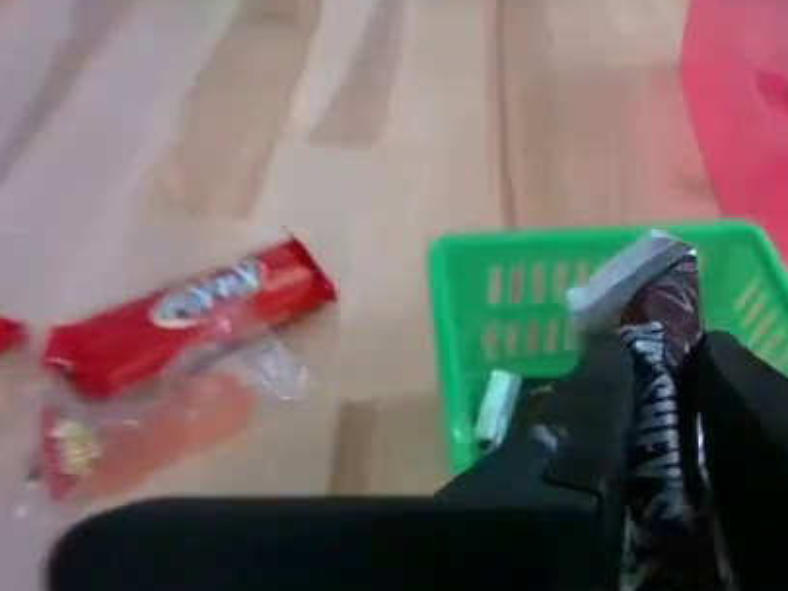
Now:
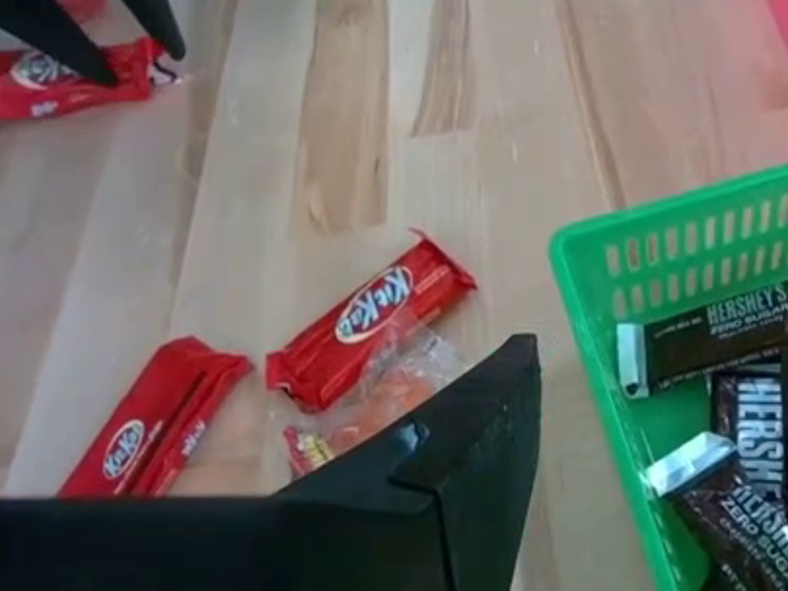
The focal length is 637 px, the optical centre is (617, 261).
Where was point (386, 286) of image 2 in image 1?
[230, 276]
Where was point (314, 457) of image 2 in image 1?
[73, 449]
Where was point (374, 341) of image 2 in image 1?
[197, 332]
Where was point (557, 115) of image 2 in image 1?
[466, 156]
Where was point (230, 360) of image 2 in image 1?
[3, 324]
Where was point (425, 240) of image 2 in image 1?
[292, 239]
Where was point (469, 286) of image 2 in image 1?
[330, 297]
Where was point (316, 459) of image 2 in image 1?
[76, 452]
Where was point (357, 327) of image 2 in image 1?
[181, 312]
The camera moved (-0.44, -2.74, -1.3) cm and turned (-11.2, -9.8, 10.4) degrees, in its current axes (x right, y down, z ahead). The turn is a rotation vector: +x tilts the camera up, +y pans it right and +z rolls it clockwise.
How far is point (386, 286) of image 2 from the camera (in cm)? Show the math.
In image 1: (230, 276)
Lens distortion: small
With the camera's turn undone = (230, 276) rotated by (11.2, 9.8, -10.4) degrees = (362, 210)
Disparity in y = 210 − 286 = -76 px
Pixels from centre = 210 − 261 = -51 px
Depth = (focal length × move down − pixels from centre × move ahead) / disparity = (637 × (-2.74) − (-51) × (-1.3)) / (-76) = (-1745.38 − 66.3) / (-76) = -1811.68 / (-76) = 23.8 cm
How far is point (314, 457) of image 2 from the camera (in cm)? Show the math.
In image 1: (73, 449)
Lens distortion: too large to triangulate
Depth by eye ≈ 20.6 cm
